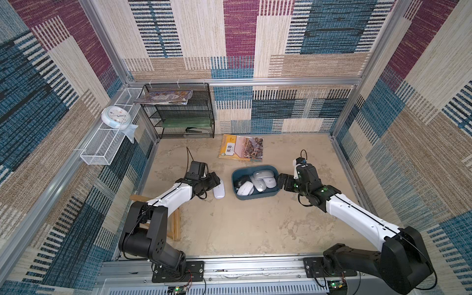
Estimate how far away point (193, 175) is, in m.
0.730
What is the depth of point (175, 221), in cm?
82.6
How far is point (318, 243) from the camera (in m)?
0.816
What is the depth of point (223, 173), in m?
1.048
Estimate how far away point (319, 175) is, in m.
1.033
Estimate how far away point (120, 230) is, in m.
0.895
